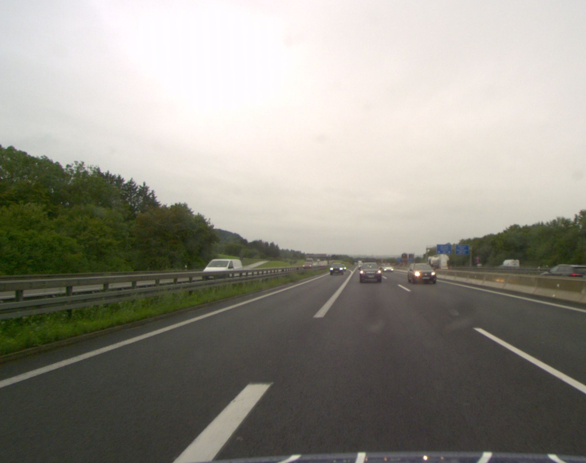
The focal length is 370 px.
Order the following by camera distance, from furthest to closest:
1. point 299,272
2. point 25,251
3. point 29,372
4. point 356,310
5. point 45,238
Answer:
point 299,272
point 45,238
point 25,251
point 356,310
point 29,372

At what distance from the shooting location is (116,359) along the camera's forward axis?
7523mm

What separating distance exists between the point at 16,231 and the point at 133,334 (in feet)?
86.1

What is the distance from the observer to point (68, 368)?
7.05m

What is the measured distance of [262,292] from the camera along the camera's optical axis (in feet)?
77.2

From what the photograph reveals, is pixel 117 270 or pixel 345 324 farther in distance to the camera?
pixel 117 270

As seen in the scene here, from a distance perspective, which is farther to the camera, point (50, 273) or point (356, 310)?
point (50, 273)

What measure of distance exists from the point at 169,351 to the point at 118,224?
5375 centimetres

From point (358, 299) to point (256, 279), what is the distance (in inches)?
380

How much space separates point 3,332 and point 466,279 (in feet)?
80.4

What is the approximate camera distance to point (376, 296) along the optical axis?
1740 cm

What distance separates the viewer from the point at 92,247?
39.0 metres

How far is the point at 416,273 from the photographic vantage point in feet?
90.0

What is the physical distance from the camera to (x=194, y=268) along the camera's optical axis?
5499 centimetres

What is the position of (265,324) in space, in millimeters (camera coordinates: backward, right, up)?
(-10739, -658, -2669)

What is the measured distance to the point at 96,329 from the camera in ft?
32.4

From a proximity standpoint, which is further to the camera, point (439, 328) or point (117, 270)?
point (117, 270)

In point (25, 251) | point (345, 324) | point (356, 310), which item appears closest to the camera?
point (345, 324)

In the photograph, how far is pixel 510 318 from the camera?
933cm

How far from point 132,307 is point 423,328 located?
8472 mm

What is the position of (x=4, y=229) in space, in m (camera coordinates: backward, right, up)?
(-32.25, -20.59, -0.11)

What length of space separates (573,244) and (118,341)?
8760cm

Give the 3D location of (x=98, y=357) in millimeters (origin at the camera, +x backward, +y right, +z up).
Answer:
(-7819, -3620, -2469)
